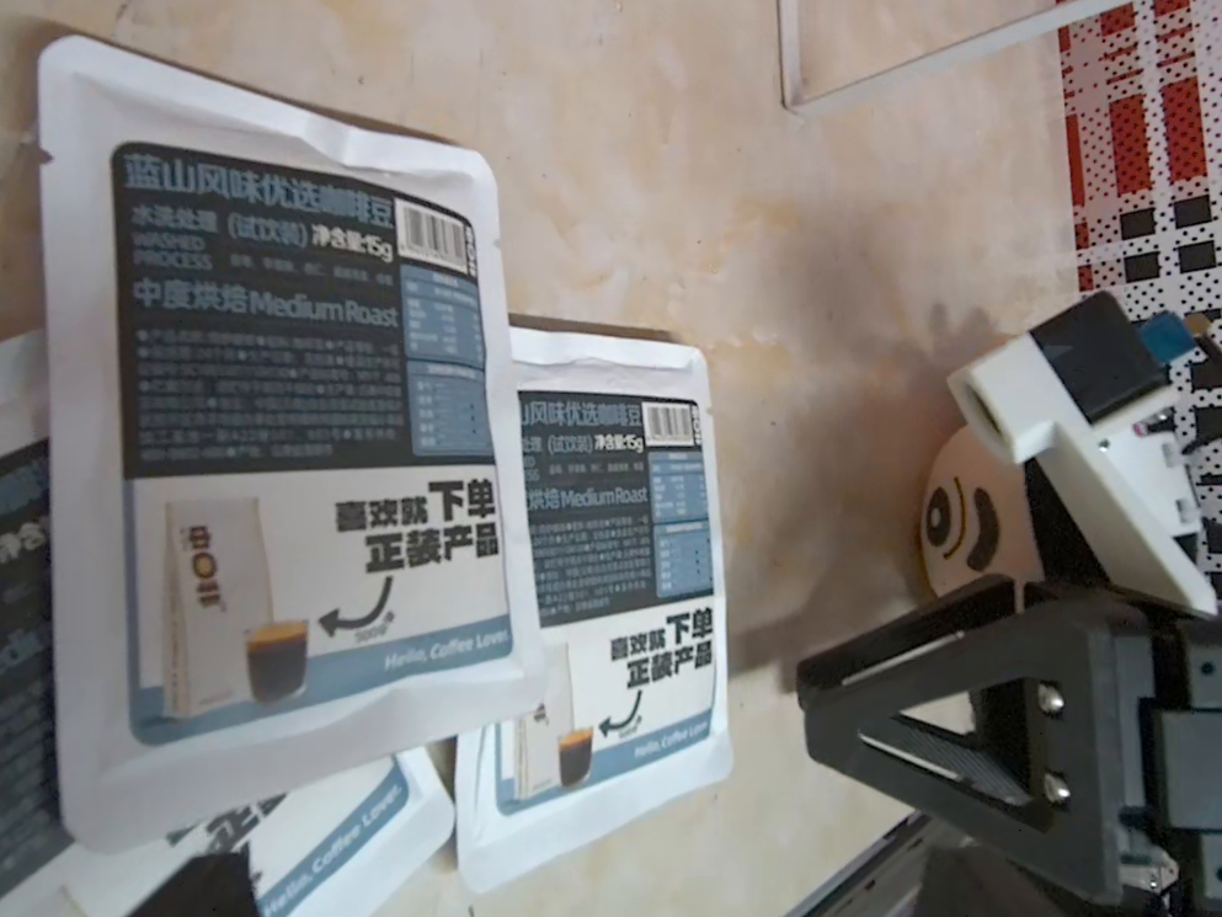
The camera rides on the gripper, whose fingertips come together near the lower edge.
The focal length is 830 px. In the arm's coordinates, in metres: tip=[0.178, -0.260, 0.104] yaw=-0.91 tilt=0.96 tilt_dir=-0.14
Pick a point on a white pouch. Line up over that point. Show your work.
White pouch: pixel (297, 614)
Where the gripper would land: (279, 772)
Gap right in the image ~ 0.001 m
Gap up in the image ~ 0.026 m
Image right, in the arm's axes = (cos(yaw), sin(yaw)) = (cos(-0.91), sin(-0.91)) = (0.614, -0.790)
Image up, in the arm's axes = (-sin(yaw), cos(yaw)) = (0.790, 0.614)
Move = gap right * image right + gap up * image up = 0.001 * (0.614, -0.790) + 0.026 * (0.790, 0.614) = (0.021, 0.015) m
Goal = tip + move = (0.178, -0.260) + (0.021, 0.015) = (0.199, -0.245) m
Distance to move = sqrt(0.021**2 + 0.015**2) = 0.026 m
Lined up before moving (within 0.02 m)? 0.026 >= 0.02, so no
